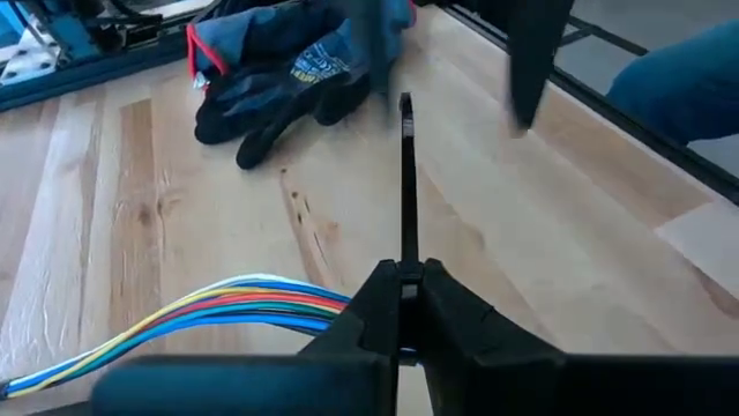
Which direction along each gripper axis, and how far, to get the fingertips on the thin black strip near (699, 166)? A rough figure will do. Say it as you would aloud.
Right: nineteen centimetres, then up: zero centimetres, then forward: thirteen centimetres
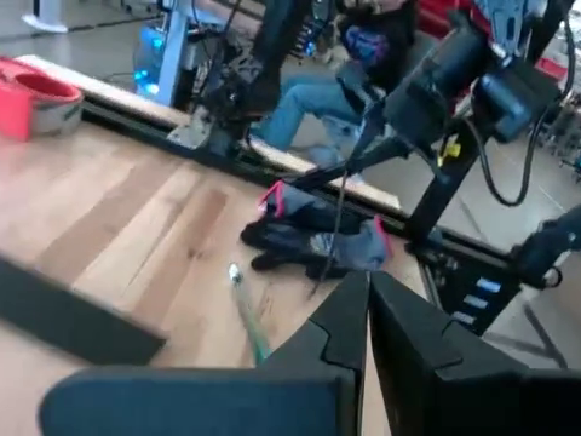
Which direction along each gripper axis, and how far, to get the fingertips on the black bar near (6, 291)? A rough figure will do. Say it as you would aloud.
Left: twenty-eight centimetres, then down: eleven centimetres, then forward: nineteen centimetres
